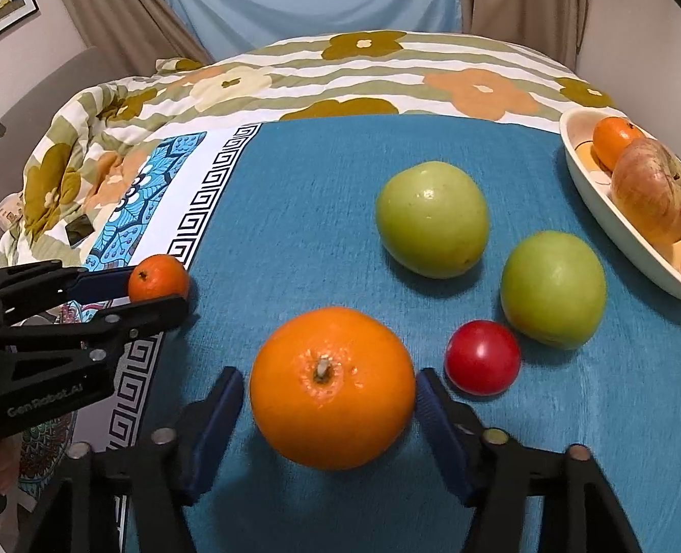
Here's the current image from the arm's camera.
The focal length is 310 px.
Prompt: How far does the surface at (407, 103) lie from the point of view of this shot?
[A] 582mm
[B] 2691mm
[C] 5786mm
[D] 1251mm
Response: A

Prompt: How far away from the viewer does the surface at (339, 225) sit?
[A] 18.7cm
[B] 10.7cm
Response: A

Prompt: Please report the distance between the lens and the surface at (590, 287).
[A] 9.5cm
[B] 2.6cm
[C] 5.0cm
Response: A

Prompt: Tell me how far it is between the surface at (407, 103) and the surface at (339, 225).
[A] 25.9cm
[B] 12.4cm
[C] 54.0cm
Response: C

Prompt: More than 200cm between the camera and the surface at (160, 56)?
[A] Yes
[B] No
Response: B

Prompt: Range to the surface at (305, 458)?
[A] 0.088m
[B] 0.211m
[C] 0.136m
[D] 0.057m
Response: A

